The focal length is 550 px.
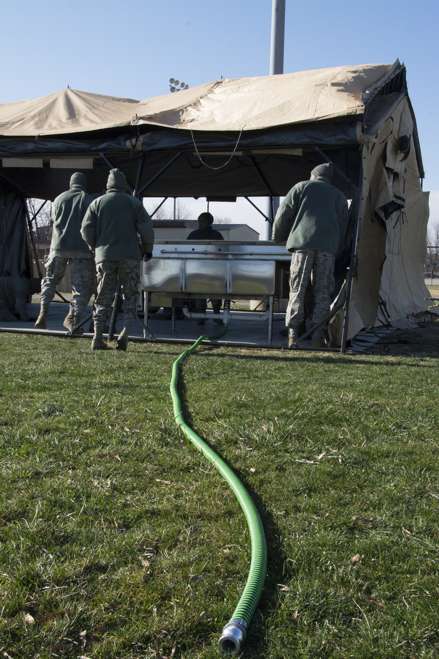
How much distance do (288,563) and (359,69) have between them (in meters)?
7.31

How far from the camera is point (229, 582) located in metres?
1.87

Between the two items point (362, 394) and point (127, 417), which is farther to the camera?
point (362, 394)

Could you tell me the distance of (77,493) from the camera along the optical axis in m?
2.46

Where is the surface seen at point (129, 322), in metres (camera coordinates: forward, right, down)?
(6.69, -1.10, -0.09)

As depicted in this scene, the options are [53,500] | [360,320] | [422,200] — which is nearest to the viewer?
[53,500]

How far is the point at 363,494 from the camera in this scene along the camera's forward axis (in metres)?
2.54

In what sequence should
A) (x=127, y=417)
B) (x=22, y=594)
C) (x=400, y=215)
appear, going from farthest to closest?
(x=400, y=215) → (x=127, y=417) → (x=22, y=594)

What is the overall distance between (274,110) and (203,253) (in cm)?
211

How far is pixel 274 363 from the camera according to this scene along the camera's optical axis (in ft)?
19.2

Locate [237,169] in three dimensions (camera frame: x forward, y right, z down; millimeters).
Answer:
(10898, 352, -3160)

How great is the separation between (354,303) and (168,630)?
689 cm

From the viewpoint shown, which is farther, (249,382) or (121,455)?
(249,382)

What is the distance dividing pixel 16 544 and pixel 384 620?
4.28ft

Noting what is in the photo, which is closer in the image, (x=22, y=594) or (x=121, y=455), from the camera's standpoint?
(x=22, y=594)

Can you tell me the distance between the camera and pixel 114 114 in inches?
345

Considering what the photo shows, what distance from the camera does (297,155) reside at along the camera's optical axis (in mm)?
7305

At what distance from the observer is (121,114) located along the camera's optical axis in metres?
8.74

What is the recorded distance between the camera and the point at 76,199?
7.94m

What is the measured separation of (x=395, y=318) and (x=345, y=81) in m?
4.86

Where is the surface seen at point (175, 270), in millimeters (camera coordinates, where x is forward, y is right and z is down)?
(7879, -632, -839)

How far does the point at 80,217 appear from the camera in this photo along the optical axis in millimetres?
7902

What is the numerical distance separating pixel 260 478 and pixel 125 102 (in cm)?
941
